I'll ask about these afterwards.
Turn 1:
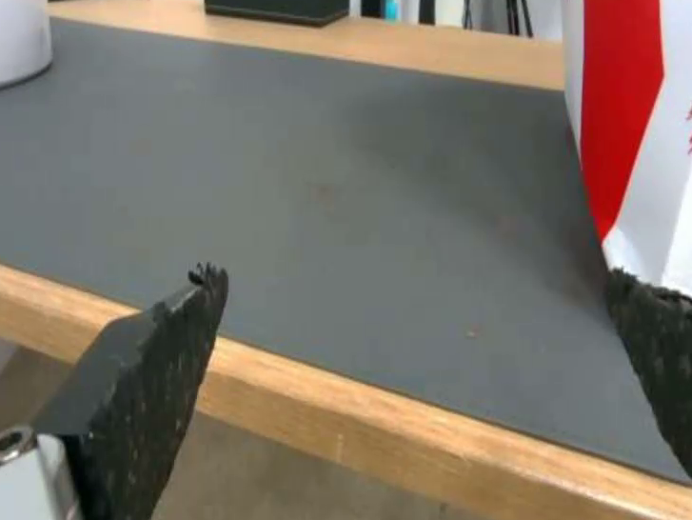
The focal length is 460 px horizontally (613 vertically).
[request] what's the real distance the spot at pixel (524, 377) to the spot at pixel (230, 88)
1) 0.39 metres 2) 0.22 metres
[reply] 1) 0.39 metres
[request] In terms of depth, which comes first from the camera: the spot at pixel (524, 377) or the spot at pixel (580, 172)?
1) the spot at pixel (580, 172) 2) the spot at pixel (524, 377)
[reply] 2) the spot at pixel (524, 377)
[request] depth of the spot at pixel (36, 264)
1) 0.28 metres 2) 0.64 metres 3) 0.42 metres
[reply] 1) 0.28 metres
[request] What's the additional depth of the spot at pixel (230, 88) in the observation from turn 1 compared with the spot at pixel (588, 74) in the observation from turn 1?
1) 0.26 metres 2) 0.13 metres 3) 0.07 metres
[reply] 1) 0.26 metres
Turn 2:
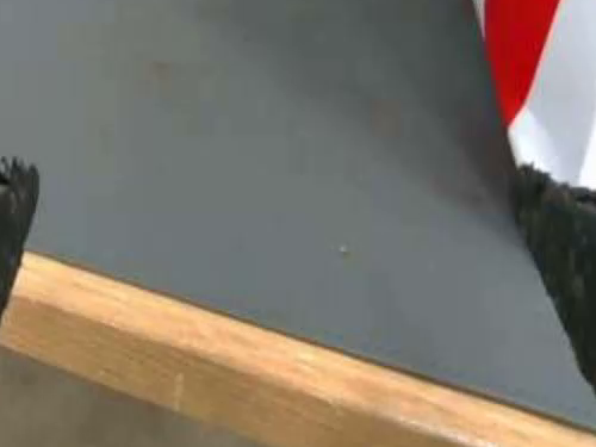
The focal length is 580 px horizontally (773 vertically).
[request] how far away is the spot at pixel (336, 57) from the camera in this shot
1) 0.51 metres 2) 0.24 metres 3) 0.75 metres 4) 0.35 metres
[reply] 4) 0.35 metres
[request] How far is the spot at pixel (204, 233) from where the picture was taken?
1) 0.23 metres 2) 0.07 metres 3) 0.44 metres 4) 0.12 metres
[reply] 1) 0.23 metres
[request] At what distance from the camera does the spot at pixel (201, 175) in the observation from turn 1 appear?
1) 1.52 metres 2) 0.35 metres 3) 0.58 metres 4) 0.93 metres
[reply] 2) 0.35 metres
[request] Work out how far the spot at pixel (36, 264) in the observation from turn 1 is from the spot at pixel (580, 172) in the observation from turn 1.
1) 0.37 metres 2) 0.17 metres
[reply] 1) 0.37 metres
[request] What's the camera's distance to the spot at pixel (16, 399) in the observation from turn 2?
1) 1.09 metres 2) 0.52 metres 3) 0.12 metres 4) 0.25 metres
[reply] 1) 1.09 metres
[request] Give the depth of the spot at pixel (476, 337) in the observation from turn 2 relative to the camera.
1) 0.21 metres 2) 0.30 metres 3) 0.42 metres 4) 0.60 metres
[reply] 1) 0.21 metres
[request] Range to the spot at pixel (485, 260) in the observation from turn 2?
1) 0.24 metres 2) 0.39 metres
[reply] 1) 0.24 metres
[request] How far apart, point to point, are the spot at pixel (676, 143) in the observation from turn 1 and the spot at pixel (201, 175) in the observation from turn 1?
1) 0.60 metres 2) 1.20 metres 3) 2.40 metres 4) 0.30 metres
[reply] 4) 0.30 metres
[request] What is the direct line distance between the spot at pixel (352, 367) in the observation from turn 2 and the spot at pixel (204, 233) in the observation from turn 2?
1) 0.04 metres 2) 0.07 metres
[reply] 2) 0.07 metres
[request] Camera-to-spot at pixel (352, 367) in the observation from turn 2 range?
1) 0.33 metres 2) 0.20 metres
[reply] 2) 0.20 metres
